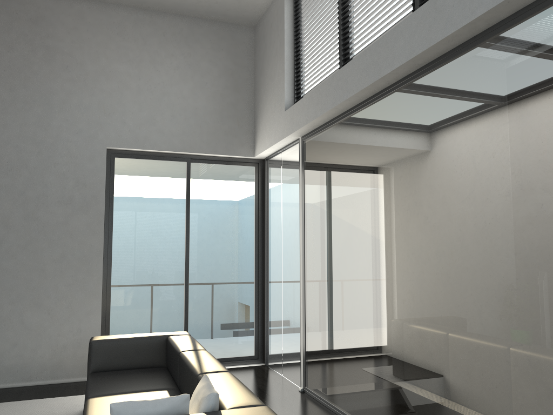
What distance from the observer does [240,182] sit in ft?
21.0

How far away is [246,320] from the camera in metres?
6.26

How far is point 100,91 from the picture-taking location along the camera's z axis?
5769mm

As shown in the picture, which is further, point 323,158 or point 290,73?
point 290,73

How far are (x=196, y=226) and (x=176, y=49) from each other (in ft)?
7.49

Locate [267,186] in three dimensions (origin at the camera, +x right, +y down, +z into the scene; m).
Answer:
(-0.12, -0.27, 6.32)

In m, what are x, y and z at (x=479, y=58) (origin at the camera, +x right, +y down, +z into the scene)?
(1.17, -0.86, 2.77)

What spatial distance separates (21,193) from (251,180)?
2.76m

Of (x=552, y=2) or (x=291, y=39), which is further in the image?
(x=291, y=39)

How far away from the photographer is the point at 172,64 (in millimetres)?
6099

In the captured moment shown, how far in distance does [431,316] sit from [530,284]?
2.71ft

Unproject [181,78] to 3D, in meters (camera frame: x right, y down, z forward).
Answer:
(-1.21, -1.65, 6.12)

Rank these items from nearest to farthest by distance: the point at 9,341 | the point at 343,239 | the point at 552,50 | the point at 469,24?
the point at 552,50 < the point at 469,24 < the point at 343,239 < the point at 9,341

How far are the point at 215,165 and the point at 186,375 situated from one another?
3.39m

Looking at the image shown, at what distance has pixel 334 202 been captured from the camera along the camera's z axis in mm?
4464

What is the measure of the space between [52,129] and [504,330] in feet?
16.7

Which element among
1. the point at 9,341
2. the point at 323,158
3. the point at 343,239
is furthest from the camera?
the point at 9,341

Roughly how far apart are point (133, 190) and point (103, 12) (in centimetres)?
221

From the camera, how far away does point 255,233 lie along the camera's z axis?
252 inches

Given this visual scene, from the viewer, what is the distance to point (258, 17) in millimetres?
6267

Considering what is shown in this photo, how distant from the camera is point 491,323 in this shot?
2.62m

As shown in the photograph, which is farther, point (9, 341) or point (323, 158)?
point (9, 341)

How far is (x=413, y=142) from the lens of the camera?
10.9 ft
